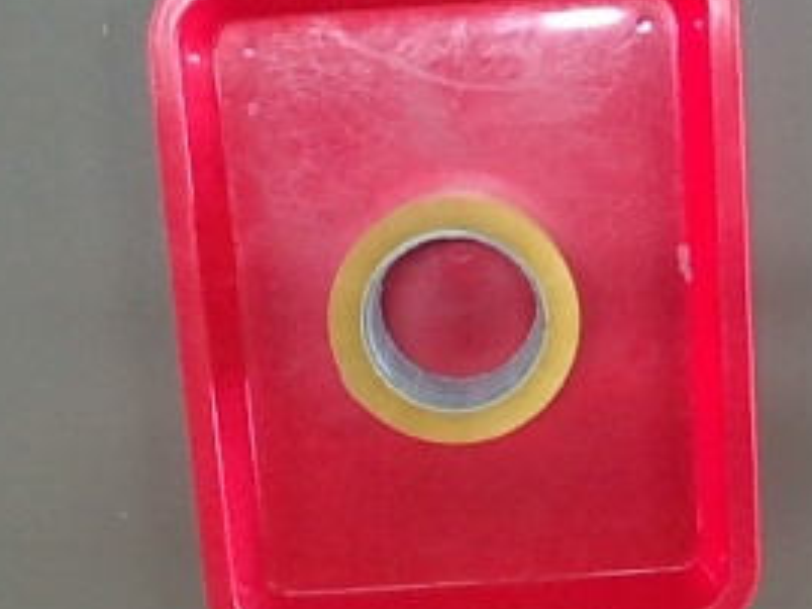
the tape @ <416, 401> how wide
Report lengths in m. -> 0.115 metres
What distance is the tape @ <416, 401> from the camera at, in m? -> 0.539 metres
